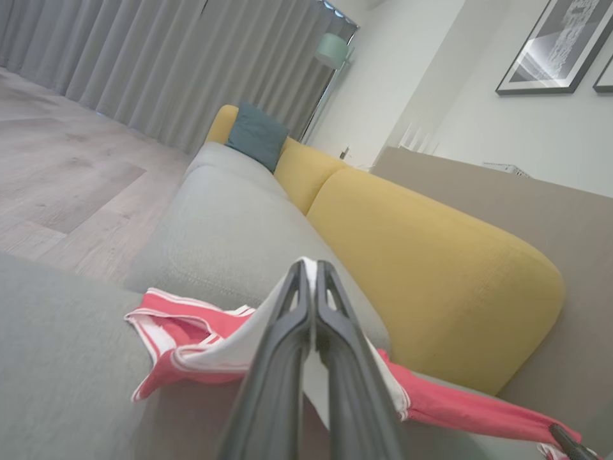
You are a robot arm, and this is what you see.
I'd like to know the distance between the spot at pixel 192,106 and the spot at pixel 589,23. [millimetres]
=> 3206 millimetres.
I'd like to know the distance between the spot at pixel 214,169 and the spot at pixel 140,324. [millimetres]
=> 1205 millimetres.
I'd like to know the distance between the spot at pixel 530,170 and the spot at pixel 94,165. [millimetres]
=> 2184 millimetres.
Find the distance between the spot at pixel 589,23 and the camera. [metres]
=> 1.279 metres.
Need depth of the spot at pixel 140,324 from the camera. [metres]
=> 0.311 metres.
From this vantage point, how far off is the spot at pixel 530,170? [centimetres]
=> 128.8 centimetres.
